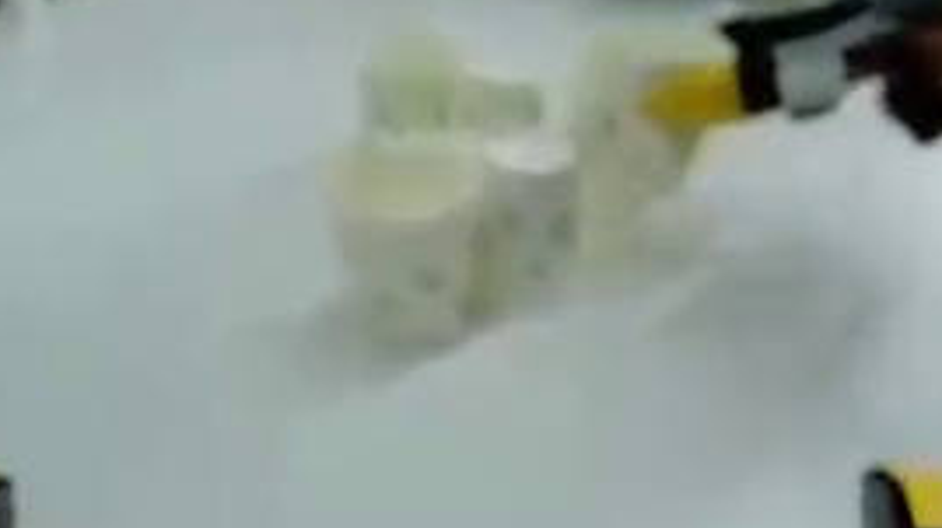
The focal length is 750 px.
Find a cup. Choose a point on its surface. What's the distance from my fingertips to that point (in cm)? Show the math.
Where the fingertips would meet: at (397, 451), depth ≈ 12.4 cm
Cup: at (400, 197), depth ≈ 36.3 cm
Ahead = object depth - fingertip depth = 36.3 - 12.4 = 23.9 cm
Right of the fingertips ≈ -0.3 cm
Down from the fingertips ≈ -3.4 cm
Straight-line distance = √(ahead² + right² + down²) = √(23.9² + (-0.3)² + (-3.4)²) = 24.1 cm
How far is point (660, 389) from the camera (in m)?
0.332
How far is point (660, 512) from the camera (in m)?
0.271
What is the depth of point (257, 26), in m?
0.836
